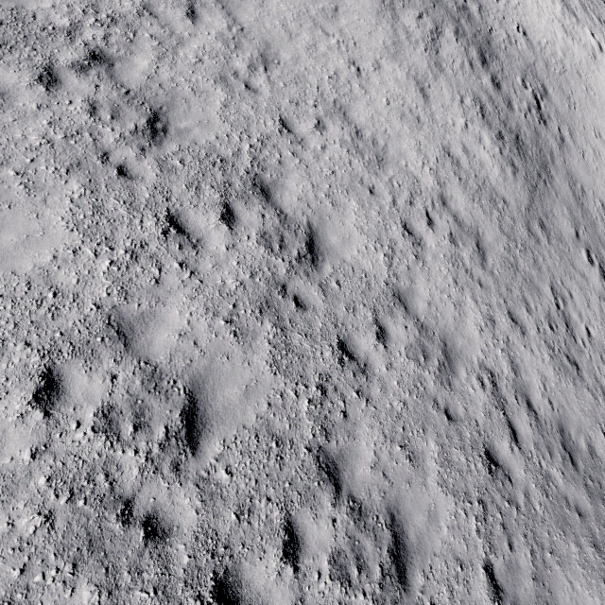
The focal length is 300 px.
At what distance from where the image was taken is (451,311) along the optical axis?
7848 millimetres

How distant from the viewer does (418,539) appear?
5.34 meters

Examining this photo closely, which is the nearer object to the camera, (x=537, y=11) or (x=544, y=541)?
(x=544, y=541)

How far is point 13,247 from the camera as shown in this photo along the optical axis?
14.9ft

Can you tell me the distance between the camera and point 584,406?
28.5 feet

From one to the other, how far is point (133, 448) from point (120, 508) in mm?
703

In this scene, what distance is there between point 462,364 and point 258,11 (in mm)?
11187

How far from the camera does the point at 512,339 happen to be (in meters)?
8.43

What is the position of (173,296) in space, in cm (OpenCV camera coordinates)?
(-221, -11, 519)

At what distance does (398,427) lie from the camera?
6.00 metres

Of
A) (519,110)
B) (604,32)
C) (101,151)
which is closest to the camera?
(101,151)

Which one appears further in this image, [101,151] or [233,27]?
[233,27]

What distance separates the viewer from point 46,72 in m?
5.75

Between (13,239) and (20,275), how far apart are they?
61cm

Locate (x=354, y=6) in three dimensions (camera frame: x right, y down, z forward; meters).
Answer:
(1.80, -10.36, 10.57)

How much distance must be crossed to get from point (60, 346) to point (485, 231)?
1118 cm

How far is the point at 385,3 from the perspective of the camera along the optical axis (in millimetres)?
11422

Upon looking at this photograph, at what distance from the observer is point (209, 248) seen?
5773 millimetres

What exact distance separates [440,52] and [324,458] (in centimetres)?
1515

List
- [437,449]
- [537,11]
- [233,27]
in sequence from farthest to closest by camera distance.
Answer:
1. [537,11]
2. [233,27]
3. [437,449]

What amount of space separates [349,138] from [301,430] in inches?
303

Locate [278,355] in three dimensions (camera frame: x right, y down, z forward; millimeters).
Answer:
(-442, 979, 5547)

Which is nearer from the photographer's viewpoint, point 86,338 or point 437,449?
point 86,338
